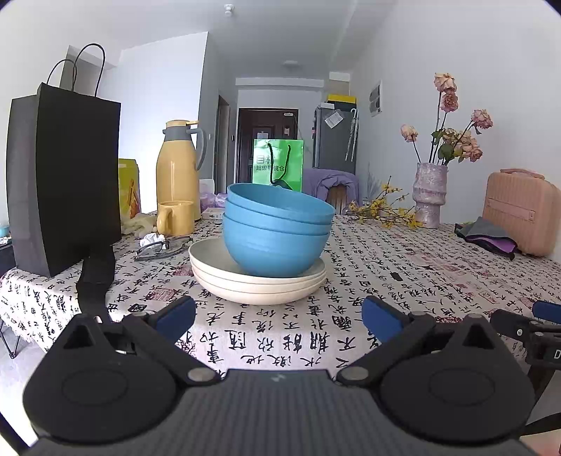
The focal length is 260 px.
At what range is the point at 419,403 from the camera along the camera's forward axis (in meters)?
0.043

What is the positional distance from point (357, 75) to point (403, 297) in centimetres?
371.5

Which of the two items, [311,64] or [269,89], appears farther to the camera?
[269,89]

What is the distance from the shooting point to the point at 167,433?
1.45 inches

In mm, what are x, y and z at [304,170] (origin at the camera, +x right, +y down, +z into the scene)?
(152, -381, 1550)

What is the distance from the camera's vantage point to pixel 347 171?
335.5 cm

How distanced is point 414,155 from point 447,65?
72.0 centimetres

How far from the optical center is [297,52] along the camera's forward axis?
316.3 centimetres

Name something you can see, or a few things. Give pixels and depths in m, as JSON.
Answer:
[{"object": "black bag", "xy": [63, 182], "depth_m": 0.336}, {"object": "table", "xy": [403, 274], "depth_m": 0.429}]

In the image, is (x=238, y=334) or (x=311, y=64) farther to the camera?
(x=311, y=64)

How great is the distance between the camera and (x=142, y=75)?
2636 mm

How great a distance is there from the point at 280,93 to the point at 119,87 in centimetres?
308.4

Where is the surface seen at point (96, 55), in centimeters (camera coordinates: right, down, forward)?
(-232.0, -225.7, 210.1)

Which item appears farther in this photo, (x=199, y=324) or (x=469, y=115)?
(x=469, y=115)

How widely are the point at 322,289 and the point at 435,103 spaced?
155.6 cm

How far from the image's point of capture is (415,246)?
0.611 meters

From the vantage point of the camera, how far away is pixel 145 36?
234.7 centimetres

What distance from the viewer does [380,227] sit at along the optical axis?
0.817m
